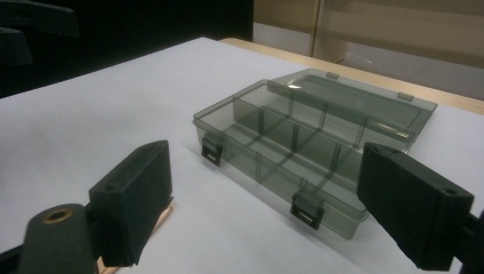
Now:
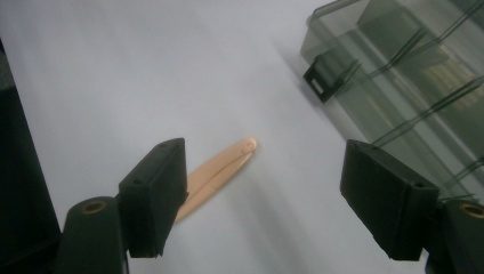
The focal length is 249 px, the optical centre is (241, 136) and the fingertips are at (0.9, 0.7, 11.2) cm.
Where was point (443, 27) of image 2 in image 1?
[287, 109]
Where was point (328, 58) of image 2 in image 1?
[208, 137]
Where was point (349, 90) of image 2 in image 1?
[236, 156]
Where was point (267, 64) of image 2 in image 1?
[179, 155]
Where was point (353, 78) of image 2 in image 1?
[232, 146]
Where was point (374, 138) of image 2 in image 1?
[259, 178]
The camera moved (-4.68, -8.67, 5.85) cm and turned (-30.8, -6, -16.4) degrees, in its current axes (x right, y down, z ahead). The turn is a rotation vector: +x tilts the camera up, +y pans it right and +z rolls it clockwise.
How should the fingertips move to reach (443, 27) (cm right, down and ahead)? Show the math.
Match in image 1: (287, 109)
Lens distortion: small
Without the rotation = (287, 109) rotated by (30.8, 6, 16.4) degrees = (359, -28)
Parallax in x = 359 - 443 = -84 px
Pixels from centre = 359 - 241 = 118 px
Depth = (focal length · move right - pixels from centre · move ahead) / parallax = (249 · (-4.68) - 118 · 5.85) / (-84) = (-1165.32 - 690.3) / (-84) = -1855.62 / (-84) = 22.1 cm
Right of the camera ≈ 18.1 cm
Down from the camera ≈ -9.8 cm
Offset = (right, down, depth) - fingertips = (18.1, -9.8, 22.1) - (0.9, 0.7, 11.2) = (17.2, -10.5, 10.9) cm
Between the fingers? no
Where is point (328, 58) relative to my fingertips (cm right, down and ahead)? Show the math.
Match in image 1: (208, 137)
Lens distortion: small
Without the rotation = (208, 137) rotated by (30.8, 6, 16.4) degrees = (254, -16)
Parallax in x = 254 - 328 = -74 px
Pixels from centre = 254 - 241 = 13 px
Depth = (focal length · move right - pixels from centre · move ahead) / parallax = (249 · (-4.68) - 13 · 5.85) / (-74) = (-1165.32 - 76.05) / (-74) = -1241.37 / (-74) = 16.8 cm
Right of the camera = (x - centre x) · depth / focal length = (328 - 241) · 16.8 / 249 = 5.9 cm
Down from the camera = (y - centre y) · depth / focal length = (58 - 136) · 16.8 / 249 = -5.3 cm
Offset = (right, down, depth) - fingertips = (5.9, -5.3, 16.8) - (0.9, 0.7, 11.2) = (5.0, -6.0, 5.6) cm
Between the fingers? no
